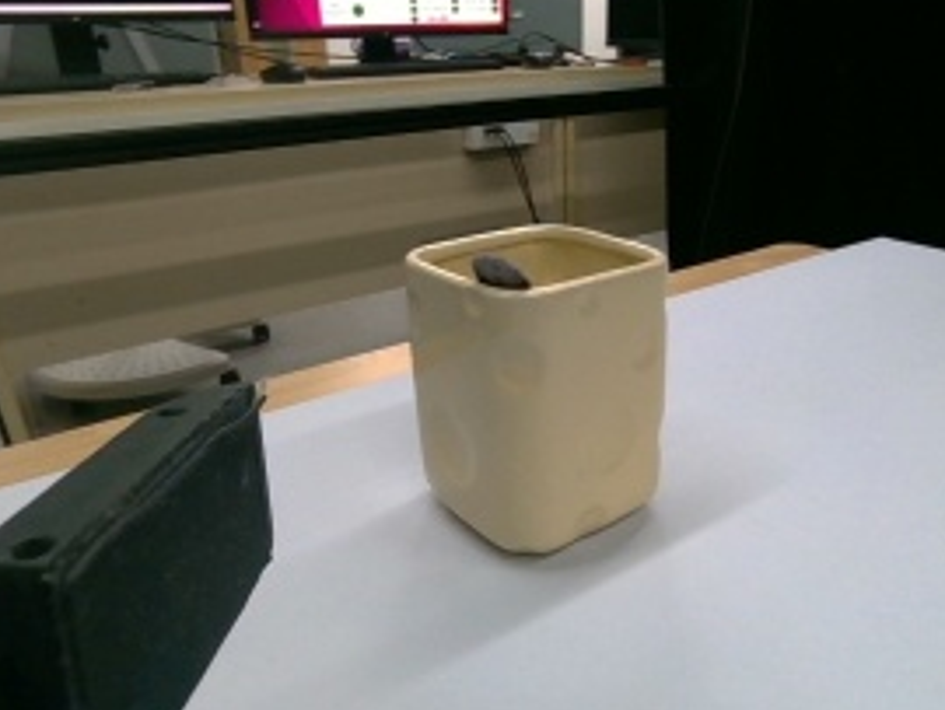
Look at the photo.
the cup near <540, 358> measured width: 9.4 centimetres
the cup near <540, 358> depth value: 25.2 centimetres
